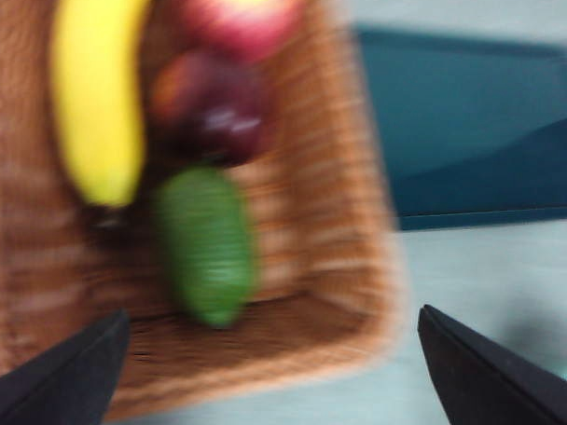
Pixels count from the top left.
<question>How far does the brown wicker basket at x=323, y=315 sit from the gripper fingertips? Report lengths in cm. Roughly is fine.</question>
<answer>About 12 centimetres from the brown wicker basket at x=323, y=315.</answer>
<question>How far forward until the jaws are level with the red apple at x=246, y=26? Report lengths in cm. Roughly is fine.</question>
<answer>Close to 15 centimetres.</answer>
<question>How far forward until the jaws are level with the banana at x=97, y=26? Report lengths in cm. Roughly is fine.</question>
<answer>14 centimetres or so.</answer>
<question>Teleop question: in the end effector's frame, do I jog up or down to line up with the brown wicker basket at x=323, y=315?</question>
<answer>In the tool frame, the vertical direction toward the brown wicker basket at x=323, y=315 is down.</answer>
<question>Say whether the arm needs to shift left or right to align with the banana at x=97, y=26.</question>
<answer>Left, no doubt.</answer>
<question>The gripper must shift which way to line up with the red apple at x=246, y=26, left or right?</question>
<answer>Easy: left.</answer>
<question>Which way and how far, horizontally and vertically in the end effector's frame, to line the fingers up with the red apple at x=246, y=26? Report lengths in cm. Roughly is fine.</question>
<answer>The alignment correction needed for the red apple at x=246, y=26 in gripper coordinates is 2 centimetres to the left and 9 centimetres up.</answer>
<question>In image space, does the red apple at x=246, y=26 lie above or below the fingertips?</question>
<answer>In the picture, the red apple at x=246, y=26 is above the fingertips.</answer>
